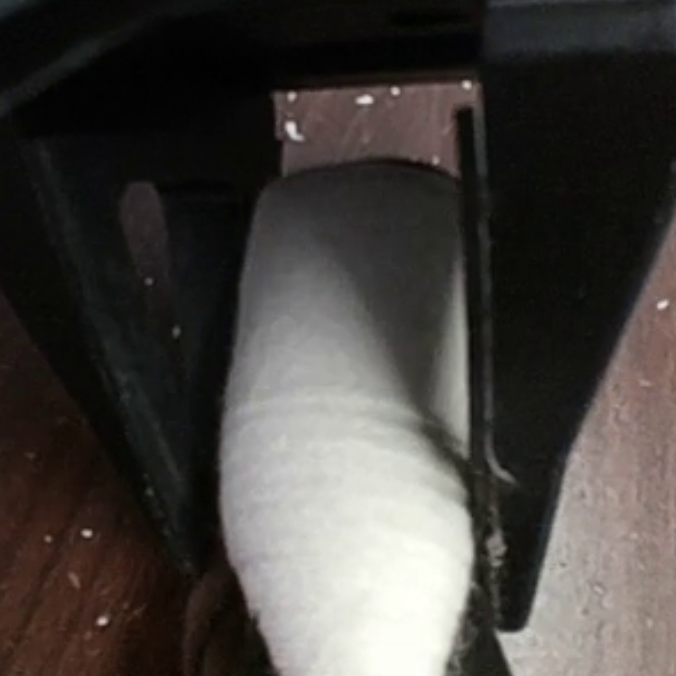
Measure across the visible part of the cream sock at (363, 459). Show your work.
Real size ≈ 2.8 cm
Edges: (219, 465), (463, 455)
Size in the image = sqrt((463 - 219)^2 + (465 - 455)^2) = 244 px
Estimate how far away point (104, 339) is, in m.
0.089
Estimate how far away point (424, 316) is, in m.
0.093
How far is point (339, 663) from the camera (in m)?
0.062
